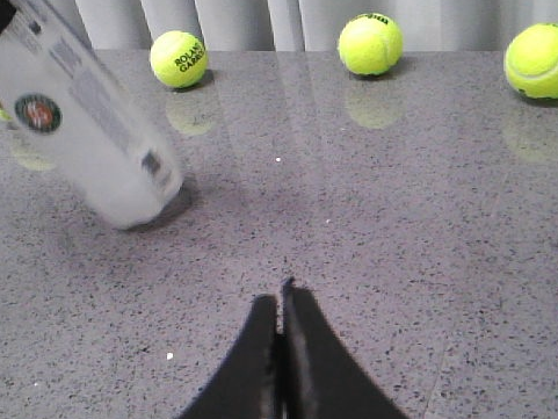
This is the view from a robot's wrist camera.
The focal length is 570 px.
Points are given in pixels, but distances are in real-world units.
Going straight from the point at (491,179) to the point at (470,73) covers 200 millimetres.
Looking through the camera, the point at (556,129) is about 474 millimetres away.
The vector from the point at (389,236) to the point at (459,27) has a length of 350 millimetres.
